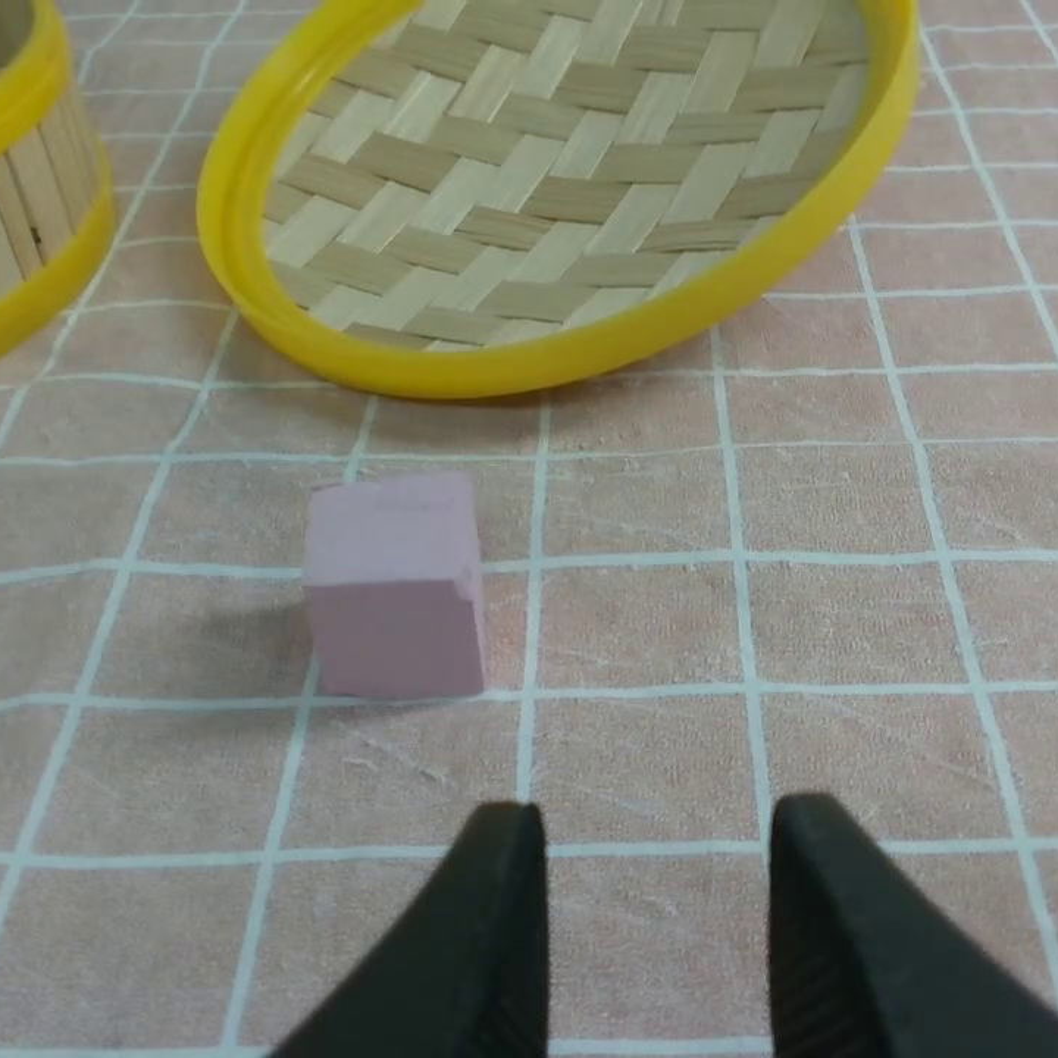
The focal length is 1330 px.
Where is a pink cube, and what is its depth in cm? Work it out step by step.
Position in the image: (391, 538)
Opposite edges: (386, 480), (400, 697)
Size in the image = sqrt((400 - 386)**2 + (697 - 480)**2) = 217 px
True size ~ 4.6 cm
Distance = focal length * true size / size in the image = 1330 * 4.6 / 217 = 28.2 cm
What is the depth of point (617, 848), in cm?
25.5
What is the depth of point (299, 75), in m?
0.463
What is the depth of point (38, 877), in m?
0.257
